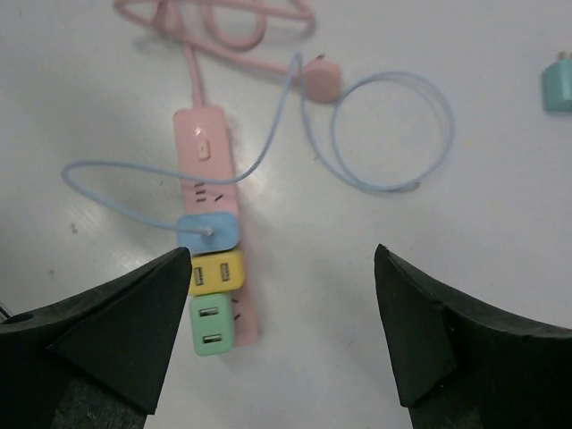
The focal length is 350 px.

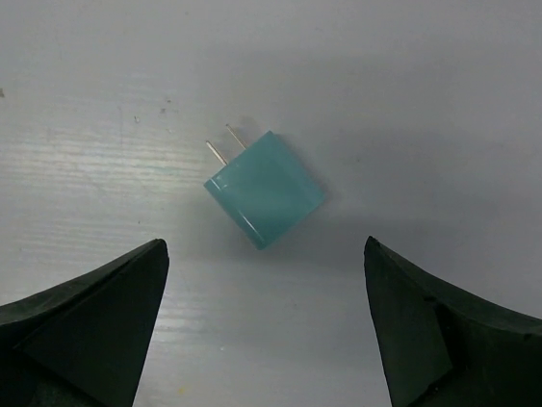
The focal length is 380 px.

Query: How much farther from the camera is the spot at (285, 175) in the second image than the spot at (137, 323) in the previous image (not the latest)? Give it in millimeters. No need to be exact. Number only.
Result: 76
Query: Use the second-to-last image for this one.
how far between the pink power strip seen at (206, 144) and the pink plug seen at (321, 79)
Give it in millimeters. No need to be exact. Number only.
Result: 116
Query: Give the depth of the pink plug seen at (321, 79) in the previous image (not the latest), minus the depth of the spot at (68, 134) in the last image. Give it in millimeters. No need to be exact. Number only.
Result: 118
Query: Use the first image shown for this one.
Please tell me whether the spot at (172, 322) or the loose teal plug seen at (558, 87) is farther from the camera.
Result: loose teal plug seen at (558, 87)
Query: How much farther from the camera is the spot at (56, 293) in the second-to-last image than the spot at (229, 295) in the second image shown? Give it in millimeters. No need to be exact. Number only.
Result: 87
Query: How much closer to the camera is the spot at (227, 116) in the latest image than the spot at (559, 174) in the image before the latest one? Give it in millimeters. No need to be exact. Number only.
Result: 150
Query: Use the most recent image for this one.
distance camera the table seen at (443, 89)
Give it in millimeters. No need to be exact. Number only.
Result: 199
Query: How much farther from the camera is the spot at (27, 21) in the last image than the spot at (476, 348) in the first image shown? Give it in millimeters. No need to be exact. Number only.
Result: 120
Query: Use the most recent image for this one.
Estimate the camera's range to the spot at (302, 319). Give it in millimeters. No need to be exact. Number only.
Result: 208
